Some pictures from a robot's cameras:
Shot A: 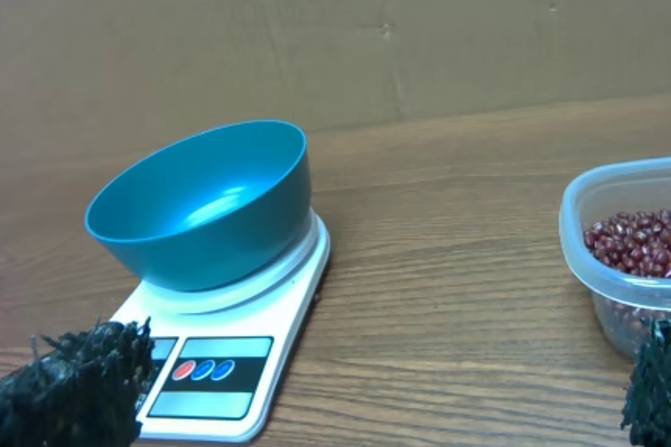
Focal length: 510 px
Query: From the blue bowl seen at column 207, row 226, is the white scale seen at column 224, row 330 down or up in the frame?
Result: down
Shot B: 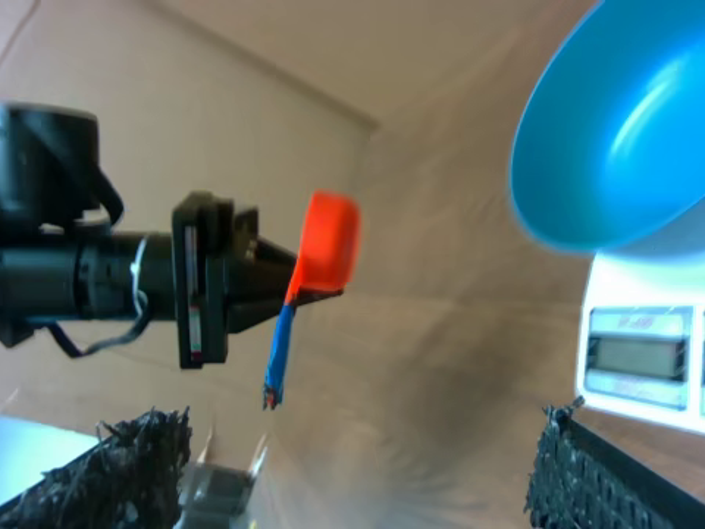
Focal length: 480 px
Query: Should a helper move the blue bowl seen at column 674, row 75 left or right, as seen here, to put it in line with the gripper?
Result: left
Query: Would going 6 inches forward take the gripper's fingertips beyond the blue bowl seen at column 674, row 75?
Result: No.
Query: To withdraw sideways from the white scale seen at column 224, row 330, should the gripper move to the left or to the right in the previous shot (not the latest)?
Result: right
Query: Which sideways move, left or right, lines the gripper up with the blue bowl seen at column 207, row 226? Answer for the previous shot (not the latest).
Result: left
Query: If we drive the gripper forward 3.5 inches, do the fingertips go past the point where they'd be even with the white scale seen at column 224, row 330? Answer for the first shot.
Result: No.
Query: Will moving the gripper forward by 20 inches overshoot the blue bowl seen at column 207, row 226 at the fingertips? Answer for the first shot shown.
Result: Yes.
